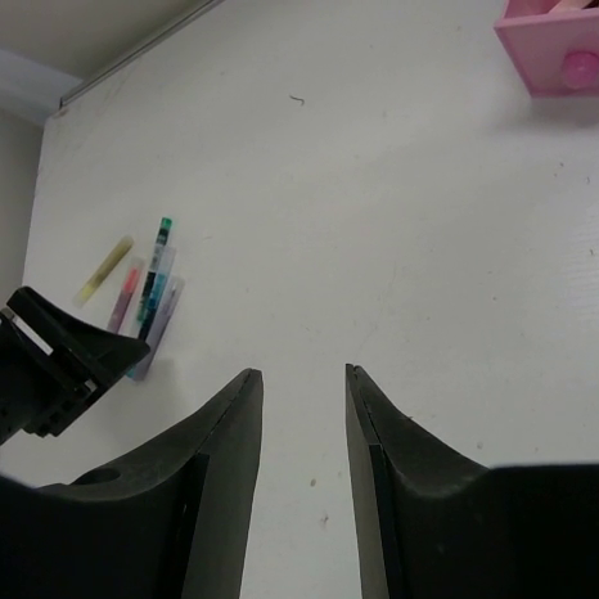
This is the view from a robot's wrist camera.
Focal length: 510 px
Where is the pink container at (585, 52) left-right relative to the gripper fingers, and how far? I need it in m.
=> right 0.145
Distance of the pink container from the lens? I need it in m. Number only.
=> 0.264
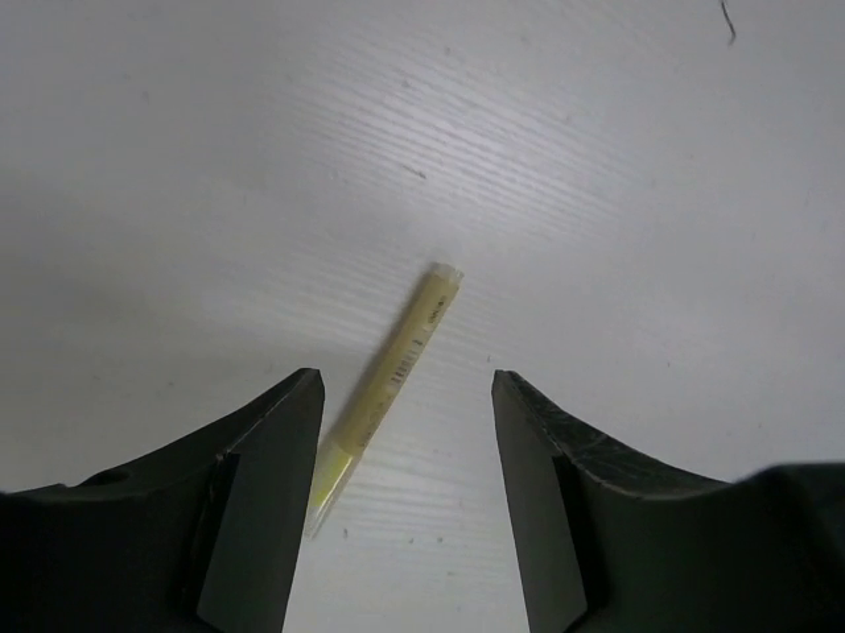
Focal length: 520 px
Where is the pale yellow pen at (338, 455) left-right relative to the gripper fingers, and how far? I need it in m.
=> left 0.029
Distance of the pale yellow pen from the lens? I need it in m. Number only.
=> 0.205
